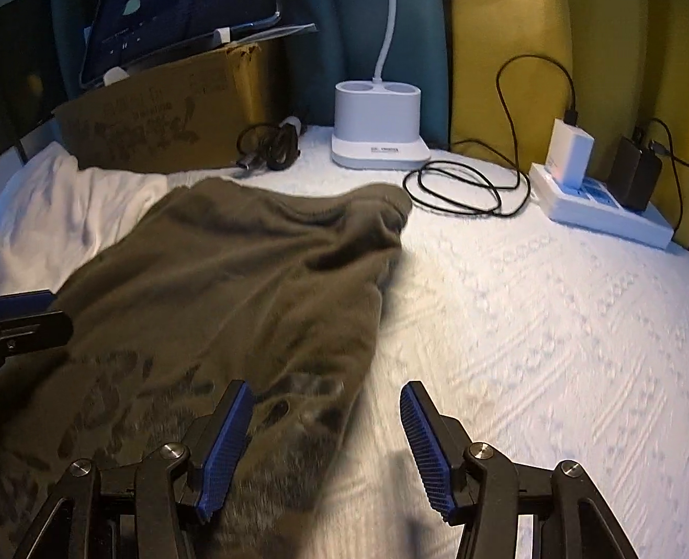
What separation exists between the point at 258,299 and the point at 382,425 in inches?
3.33

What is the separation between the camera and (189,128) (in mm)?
278

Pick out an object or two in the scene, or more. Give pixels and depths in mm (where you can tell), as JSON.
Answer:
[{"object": "tablet", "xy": [183, 12]}, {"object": "cardboard box", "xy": [157, 122], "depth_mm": 270}, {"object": "white sheet", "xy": [52, 211]}]

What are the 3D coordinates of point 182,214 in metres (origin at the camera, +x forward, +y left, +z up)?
(0.203, 0.112, 0.047)

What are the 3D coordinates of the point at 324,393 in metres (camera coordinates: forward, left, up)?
(0.118, 0.008, -0.043)

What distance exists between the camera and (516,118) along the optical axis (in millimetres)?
266

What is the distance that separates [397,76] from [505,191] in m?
0.168

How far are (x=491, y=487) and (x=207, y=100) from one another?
342 millimetres

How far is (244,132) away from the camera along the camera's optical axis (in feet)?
0.945

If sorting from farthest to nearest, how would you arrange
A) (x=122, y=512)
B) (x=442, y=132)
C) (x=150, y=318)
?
1. (x=442, y=132)
2. (x=150, y=318)
3. (x=122, y=512)

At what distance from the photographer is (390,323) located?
172mm

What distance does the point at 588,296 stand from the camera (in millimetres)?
184

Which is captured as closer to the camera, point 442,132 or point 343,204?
point 343,204

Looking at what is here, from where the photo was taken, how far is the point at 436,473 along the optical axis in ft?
0.237

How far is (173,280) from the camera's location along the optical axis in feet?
0.564

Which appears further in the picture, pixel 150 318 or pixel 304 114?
pixel 304 114

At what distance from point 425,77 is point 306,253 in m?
0.255

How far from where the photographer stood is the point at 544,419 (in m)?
0.130
